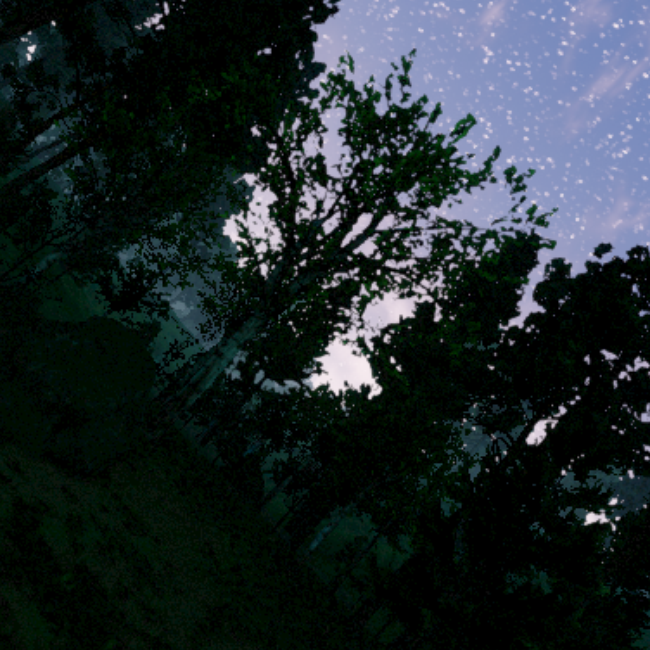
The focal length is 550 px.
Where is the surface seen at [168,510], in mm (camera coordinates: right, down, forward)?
(-6016, 7278, 21408)

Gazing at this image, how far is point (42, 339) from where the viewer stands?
2072 centimetres

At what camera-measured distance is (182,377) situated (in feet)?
149

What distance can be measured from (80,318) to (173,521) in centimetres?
4517

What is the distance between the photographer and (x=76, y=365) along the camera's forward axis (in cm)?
2053

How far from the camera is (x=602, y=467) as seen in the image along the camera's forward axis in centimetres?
2025

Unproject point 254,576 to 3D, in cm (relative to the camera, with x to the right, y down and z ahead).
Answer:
(-271, 998, 2159)

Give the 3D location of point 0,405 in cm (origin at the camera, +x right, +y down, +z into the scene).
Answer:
(-1026, 262, 1777)

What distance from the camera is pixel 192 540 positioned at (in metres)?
20.9

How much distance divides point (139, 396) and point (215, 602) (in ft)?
26.9

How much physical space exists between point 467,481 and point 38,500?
14.5 meters

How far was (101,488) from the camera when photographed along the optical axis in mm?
19288

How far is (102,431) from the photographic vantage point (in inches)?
789

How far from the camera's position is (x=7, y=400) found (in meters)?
18.1

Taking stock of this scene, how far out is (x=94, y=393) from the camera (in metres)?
20.2
